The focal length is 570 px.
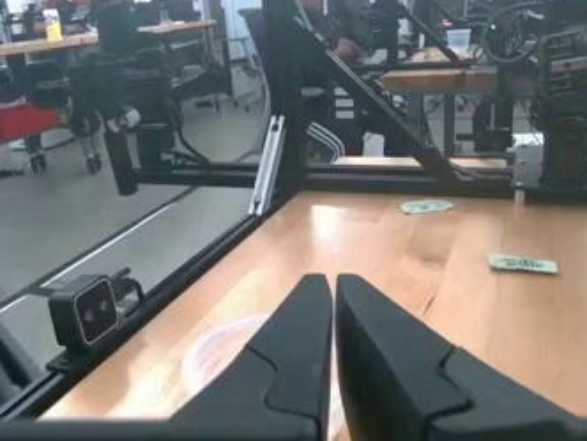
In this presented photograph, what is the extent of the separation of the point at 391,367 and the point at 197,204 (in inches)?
133.67

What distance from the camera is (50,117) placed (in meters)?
4.051

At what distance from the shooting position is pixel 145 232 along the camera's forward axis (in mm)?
3020

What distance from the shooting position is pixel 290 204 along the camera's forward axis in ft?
2.578

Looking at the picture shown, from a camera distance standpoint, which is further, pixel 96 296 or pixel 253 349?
pixel 96 296

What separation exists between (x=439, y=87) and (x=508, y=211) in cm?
144.6

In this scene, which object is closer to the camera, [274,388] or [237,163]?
[274,388]

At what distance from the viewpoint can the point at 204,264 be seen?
0.600 m

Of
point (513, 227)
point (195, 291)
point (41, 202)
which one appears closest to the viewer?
point (195, 291)

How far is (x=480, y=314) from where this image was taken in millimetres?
473

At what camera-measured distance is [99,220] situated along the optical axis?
3232 millimetres

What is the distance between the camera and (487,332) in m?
0.446

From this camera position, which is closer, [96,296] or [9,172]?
[96,296]

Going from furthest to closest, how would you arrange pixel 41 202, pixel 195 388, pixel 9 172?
1. pixel 9 172
2. pixel 41 202
3. pixel 195 388

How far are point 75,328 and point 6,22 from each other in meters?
4.177

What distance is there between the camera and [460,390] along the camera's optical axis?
0.064 meters

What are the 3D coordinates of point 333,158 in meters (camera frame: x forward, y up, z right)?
(0.899, 0.097, 0.062)

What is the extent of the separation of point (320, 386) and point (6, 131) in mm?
4340

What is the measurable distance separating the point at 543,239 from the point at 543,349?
21.2 cm

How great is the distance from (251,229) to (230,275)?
132mm

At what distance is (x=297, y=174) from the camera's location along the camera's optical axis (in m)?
0.827

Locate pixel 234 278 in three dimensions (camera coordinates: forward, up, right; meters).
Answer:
(0.571, -0.058, -0.059)

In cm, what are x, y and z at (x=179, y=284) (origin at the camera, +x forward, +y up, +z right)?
(55.9, -6.2, -11.2)
